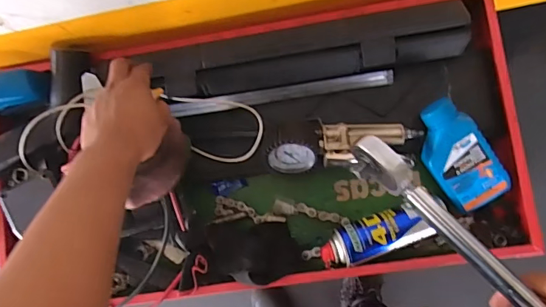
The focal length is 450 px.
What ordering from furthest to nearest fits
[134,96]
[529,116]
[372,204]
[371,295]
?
[529,116]
[371,295]
[372,204]
[134,96]

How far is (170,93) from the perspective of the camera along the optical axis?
1.884ft

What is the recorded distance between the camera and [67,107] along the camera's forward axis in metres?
0.576

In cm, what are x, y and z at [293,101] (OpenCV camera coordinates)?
(2.8, -7.0, 60.7)

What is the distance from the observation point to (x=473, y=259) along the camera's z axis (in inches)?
15.00

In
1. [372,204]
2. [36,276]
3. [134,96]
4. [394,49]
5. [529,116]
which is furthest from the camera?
[529,116]

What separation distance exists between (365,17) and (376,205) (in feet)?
0.810

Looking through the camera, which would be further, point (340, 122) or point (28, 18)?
point (340, 122)

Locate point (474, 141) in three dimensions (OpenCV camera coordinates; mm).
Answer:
(243, -14, 544)

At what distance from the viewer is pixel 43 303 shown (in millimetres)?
291

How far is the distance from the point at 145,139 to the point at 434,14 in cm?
37.4

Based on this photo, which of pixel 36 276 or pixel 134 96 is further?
pixel 134 96

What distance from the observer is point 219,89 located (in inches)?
23.34

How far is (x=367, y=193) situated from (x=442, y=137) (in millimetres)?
129

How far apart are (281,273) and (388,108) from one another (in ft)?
0.843

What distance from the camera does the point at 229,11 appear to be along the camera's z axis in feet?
1.857

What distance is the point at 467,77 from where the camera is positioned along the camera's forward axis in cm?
61.1

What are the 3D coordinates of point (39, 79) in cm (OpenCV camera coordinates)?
(-31.2, -9.9, 60.2)

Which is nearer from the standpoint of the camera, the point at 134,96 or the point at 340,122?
the point at 134,96

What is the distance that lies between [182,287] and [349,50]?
14.26 inches

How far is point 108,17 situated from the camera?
1.806ft

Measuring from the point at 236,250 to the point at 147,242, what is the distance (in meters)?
0.153

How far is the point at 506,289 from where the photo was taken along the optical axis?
1.199 ft
